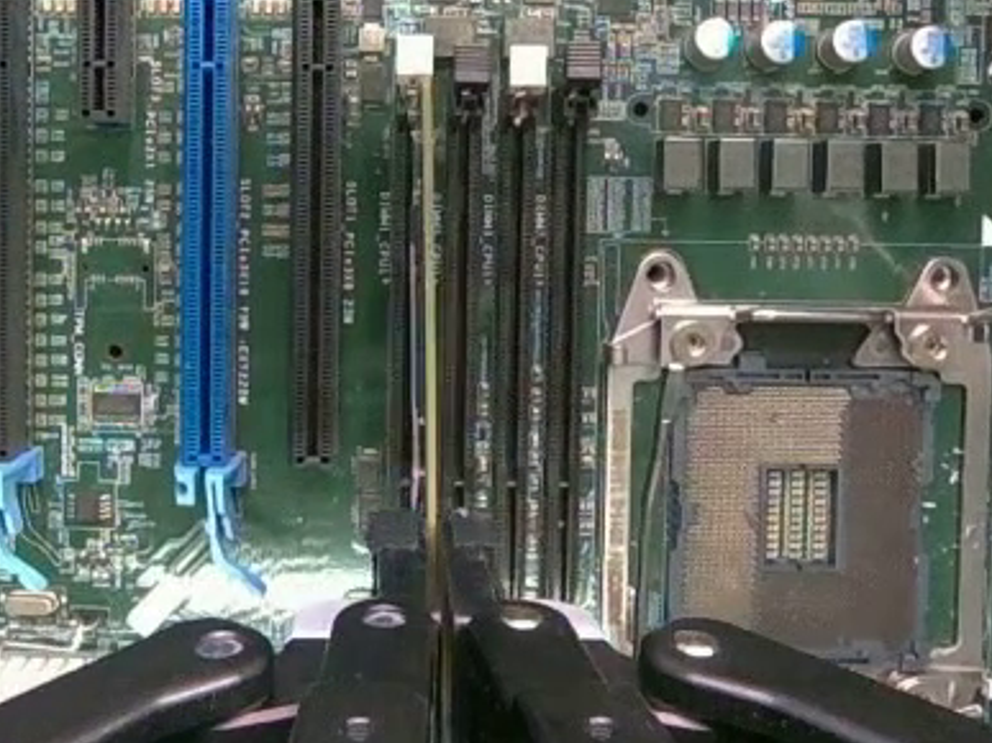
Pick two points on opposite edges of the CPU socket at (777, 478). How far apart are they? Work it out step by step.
Physical size: about 7.6 cm
Edge pixels: (609, 474), (991, 485)
Size in the image = sqrt((991 - 609)^2 + (485 - 474)^2) = 382 px
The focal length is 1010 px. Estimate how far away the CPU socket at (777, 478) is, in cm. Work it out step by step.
Distance from the camera = focal length * physical size / size in the image = 1010 * 7.6 / 382 = 20.1 cm
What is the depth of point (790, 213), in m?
0.20
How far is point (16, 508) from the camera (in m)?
0.19
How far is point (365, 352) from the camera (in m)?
0.20
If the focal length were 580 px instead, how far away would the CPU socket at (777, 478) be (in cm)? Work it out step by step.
Distance from the camera = focal length * physical size / size in the image = 580 * 7.6 / 382 = 11.5 cm
